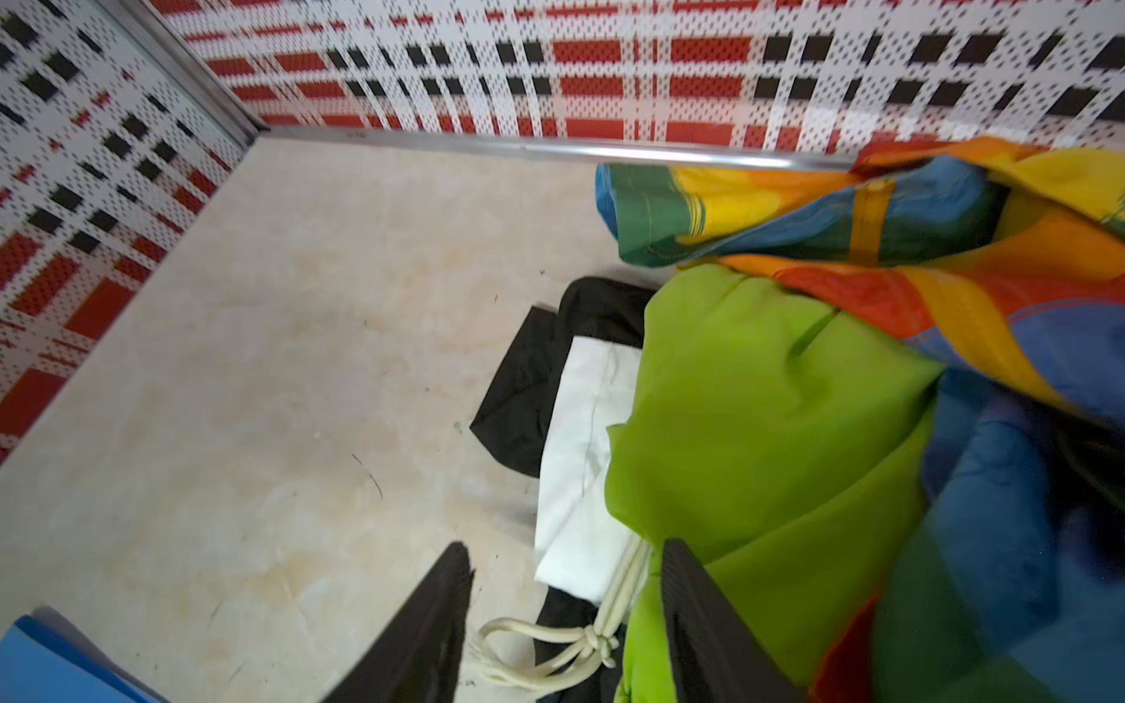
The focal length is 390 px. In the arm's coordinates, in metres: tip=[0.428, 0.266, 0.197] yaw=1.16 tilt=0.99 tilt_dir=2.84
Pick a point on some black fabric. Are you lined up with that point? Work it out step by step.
Black fabric: at (568, 611)
Going straight down, the gripper lands at: (606, 573)
Error right in the picture ≈ -0.024 m
Error up in the picture ≈ -0.017 m
Picture right, in the arm's axes = (cos(yaw), sin(yaw)) = (cos(1.16), sin(1.16)) = (0.399, 0.917)
Picture up, in the arm's axes = (-sin(yaw), cos(yaw)) = (-0.917, 0.399)
Move = error right * picture right + error up * picture up = -0.024 * (0.399, 0.917) + (-0.017) * (-0.917, 0.399) = (0.006, -0.029) m
Goal = tip + move = (0.428, 0.266) + (0.006, -0.029) = (0.434, 0.237) m
Distance to move = sqrt(0.006^2 + (-0.029)^2) = 0.030 m
Lined up (within 0.02 m)? 0.030 >= 0.02, so no
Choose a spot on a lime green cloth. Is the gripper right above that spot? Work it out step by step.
Lime green cloth: at (771, 440)
Going straight down, the gripper lands at: (606, 573)
Error right in the picture ≈ 0.067 m
Error up in the picture ≈ 0.038 m
Picture right, in the arm's axes = (cos(yaw), sin(yaw)) = (cos(1.16), sin(1.16)) = (0.399, 0.917)
Picture up, in the arm's axes = (-sin(yaw), cos(yaw)) = (-0.917, 0.399)
Move = error right * picture right + error up * picture up = 0.067 * (0.399, 0.917) + 0.038 * (-0.917, 0.399) = (-0.008, 0.077) m
Goal = tip + move = (0.428, 0.266) + (-0.008, 0.077) = (0.420, 0.343) m
Distance to move = sqrt((-0.008)^2 + 0.077^2) = 0.077 m
Lined up (within 0.02 m)? 0.077 >= 0.02, so no
